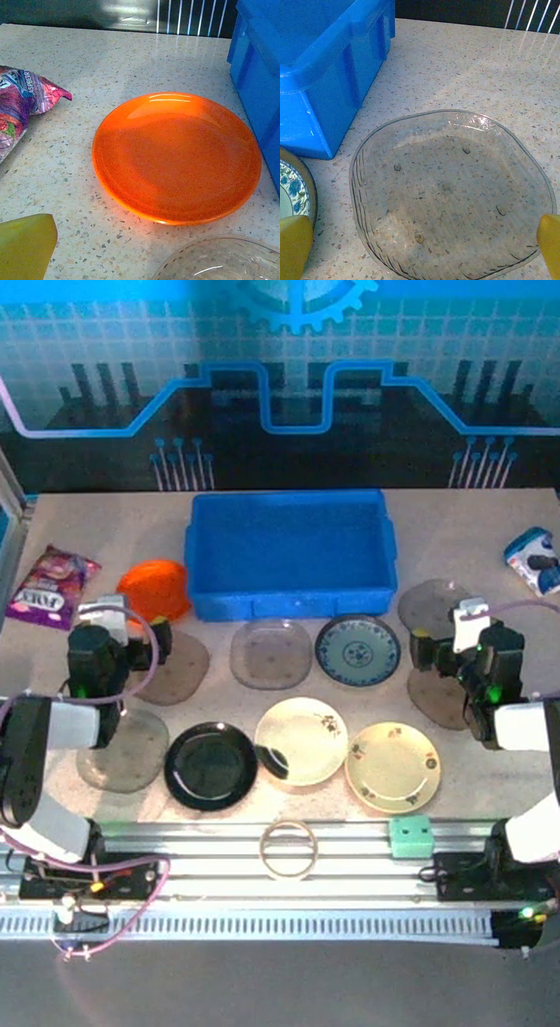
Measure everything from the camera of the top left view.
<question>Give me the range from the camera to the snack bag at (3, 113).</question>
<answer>0.195 m</answer>
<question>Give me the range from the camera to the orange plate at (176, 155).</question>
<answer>0.222 m</answer>
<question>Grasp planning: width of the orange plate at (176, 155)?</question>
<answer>0.146 m</answer>
